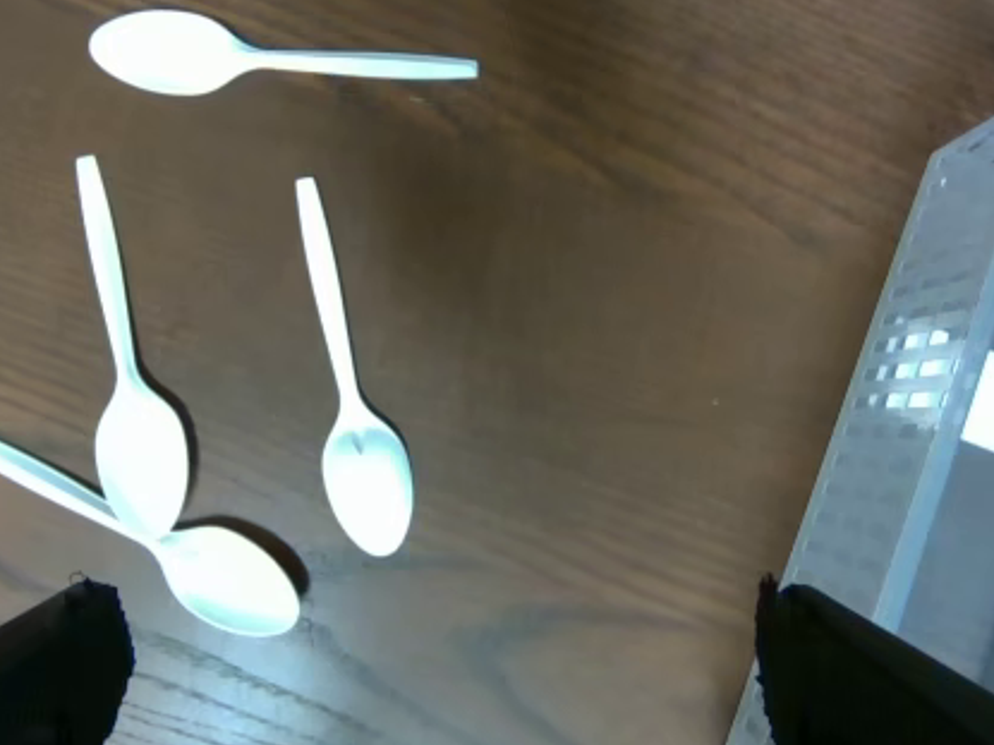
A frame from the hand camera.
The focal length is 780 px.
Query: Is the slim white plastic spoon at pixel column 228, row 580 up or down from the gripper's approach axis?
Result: down
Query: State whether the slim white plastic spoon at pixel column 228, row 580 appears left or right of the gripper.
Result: left
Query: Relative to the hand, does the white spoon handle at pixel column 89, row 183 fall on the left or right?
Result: left
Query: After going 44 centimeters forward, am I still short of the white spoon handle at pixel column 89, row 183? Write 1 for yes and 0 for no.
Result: 0
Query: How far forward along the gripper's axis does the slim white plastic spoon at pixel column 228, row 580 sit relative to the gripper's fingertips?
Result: 18.1 centimeters
